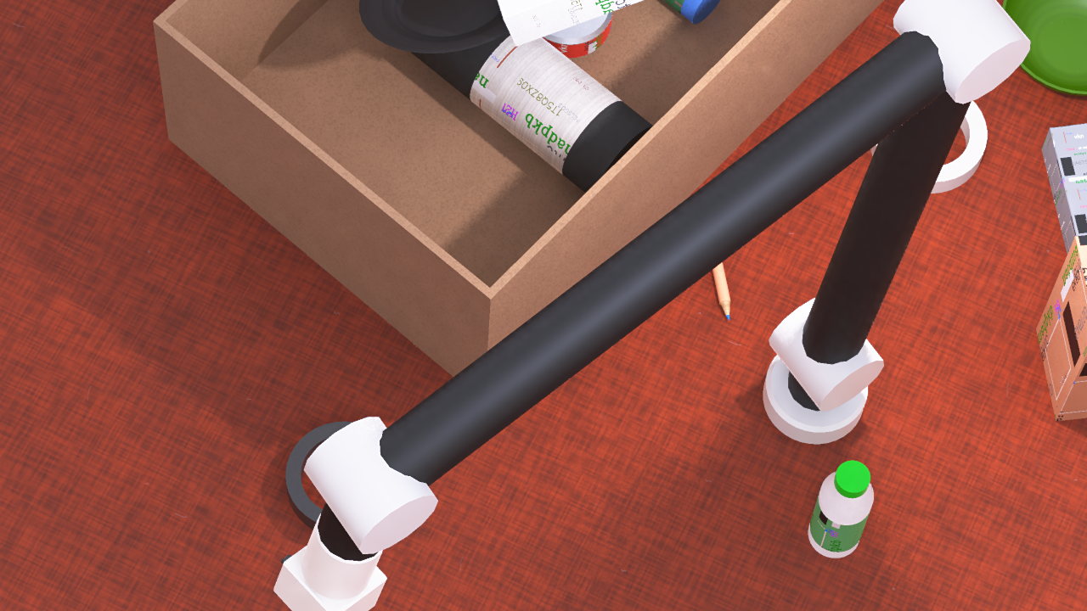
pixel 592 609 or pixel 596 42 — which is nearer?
pixel 592 609

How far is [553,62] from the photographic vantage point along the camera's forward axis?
9.948ft

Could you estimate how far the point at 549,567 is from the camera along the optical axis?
2.913 metres

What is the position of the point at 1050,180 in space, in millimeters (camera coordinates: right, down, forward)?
(479, -118, 3092)

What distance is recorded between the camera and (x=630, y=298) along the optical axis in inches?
95.79

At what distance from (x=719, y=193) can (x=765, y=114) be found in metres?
0.683

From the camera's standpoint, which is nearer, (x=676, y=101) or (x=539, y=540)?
(x=539, y=540)

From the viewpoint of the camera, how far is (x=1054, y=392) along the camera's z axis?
2.987 m

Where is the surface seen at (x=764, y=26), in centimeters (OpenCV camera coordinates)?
(19.6, -24.8, 290.5)

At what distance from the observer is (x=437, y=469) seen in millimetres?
2450

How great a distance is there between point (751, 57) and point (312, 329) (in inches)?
18.61

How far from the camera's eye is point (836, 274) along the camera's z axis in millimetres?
2749

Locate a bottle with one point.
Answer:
(842,510)

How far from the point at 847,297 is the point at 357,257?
461 millimetres

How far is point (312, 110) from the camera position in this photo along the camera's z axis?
3.096 meters

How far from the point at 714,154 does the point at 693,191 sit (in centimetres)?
4.6

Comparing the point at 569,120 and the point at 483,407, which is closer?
the point at 483,407

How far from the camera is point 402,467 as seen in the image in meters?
2.441
